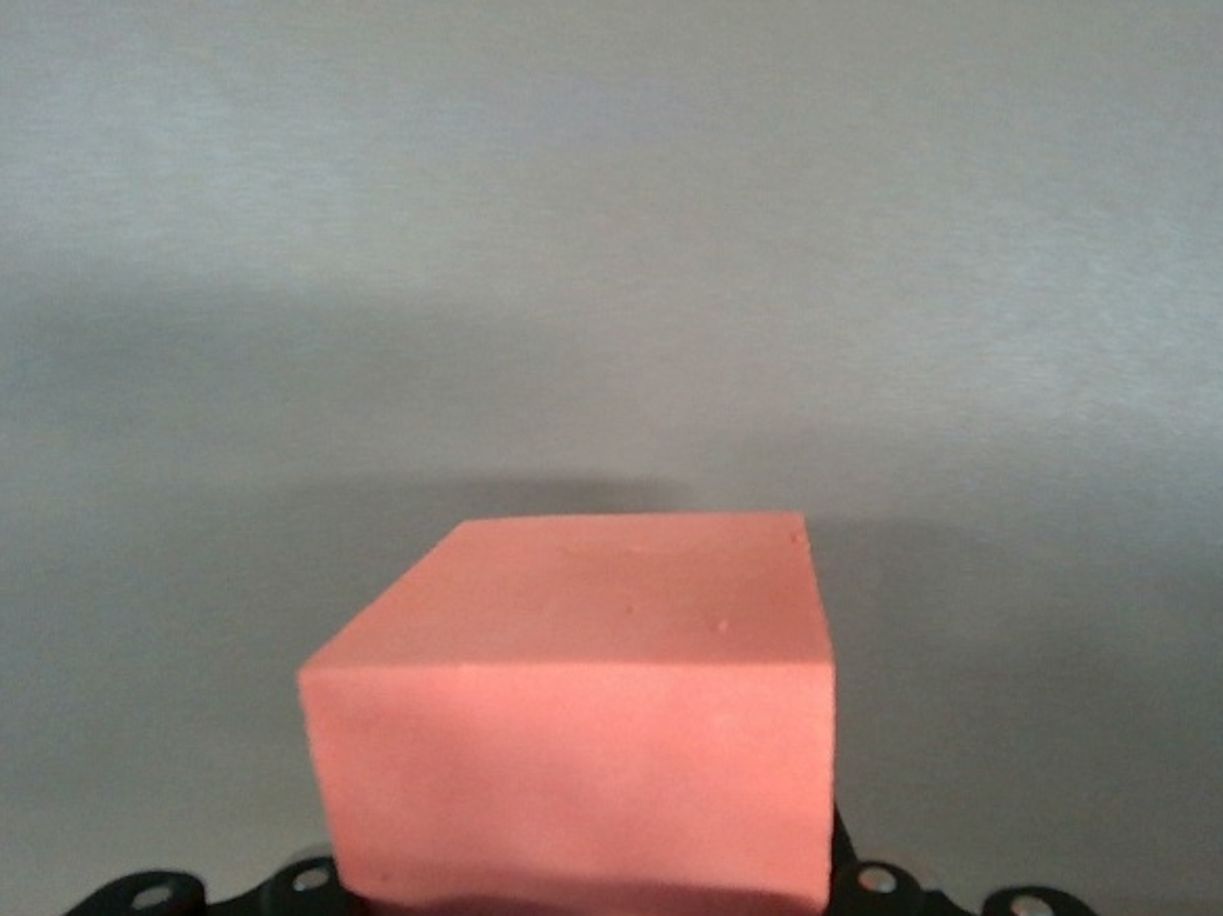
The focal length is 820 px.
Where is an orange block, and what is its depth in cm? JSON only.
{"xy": [573, 727], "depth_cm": 9.4}
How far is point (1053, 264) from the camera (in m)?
0.187
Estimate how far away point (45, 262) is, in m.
0.187
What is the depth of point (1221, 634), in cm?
20.8
